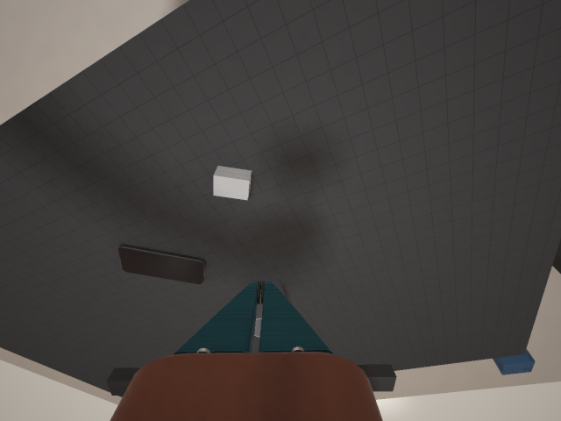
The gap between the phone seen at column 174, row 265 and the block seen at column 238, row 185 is 16 centimetres.
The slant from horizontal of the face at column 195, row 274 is 0°.
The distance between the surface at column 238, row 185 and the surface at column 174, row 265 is 22 centimetres.
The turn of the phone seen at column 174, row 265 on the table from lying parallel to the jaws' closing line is 14°.
